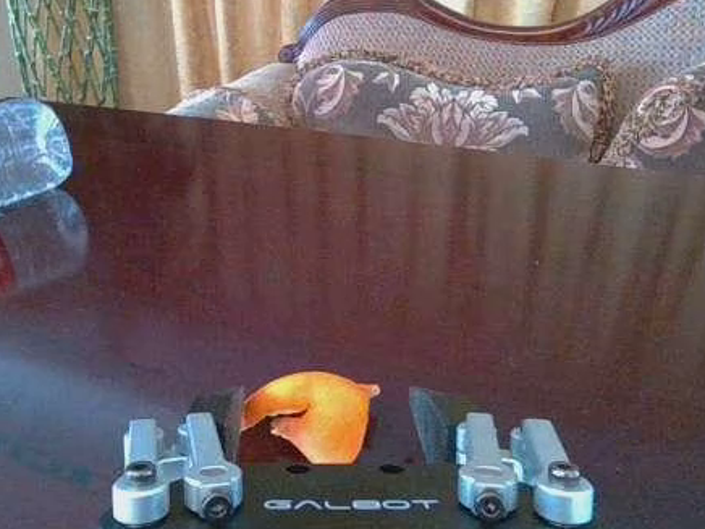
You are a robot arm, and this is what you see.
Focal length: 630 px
Distance from camera: which is greater, the spot at (474, 256) or the spot at (135, 133)?
Answer:
spot at (135, 133)
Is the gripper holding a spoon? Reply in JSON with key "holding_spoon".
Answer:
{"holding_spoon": "no"}
Is it more than 40 in from the camera to the spot at (489, 39)? (yes/no)
Answer:
yes
From this vantage point, how far off is the spot at (400, 311) in inches? Round it.
Answer:
12
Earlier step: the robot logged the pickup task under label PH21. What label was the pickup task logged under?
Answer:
PH21
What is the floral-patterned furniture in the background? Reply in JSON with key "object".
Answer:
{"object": "sofa"}
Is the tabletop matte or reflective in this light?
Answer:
Reflective, with visible glare
Need the farther of the orange scrap at (309, 413) and the spot at (220, 0) from the camera.
Answer:
spot at (220, 0)
